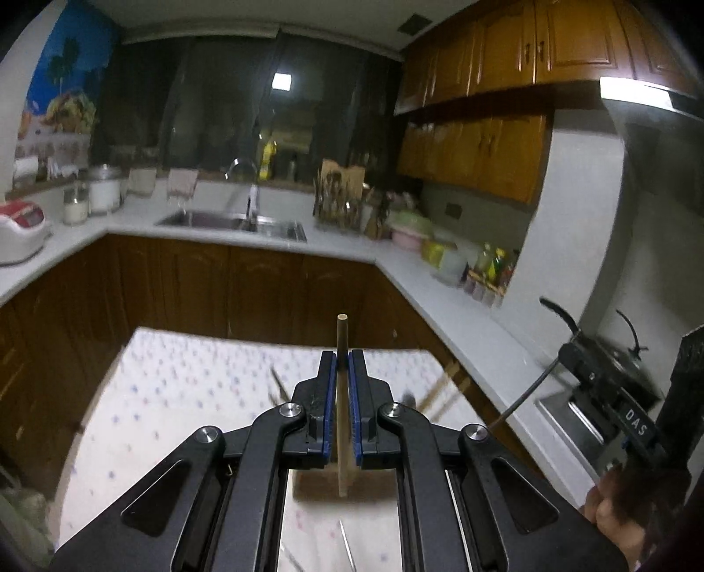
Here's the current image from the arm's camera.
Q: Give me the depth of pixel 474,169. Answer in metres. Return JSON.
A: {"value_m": 1.02}
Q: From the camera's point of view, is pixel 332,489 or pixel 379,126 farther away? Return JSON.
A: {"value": "pixel 379,126"}
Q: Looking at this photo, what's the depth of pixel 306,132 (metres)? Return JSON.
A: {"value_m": 1.65}
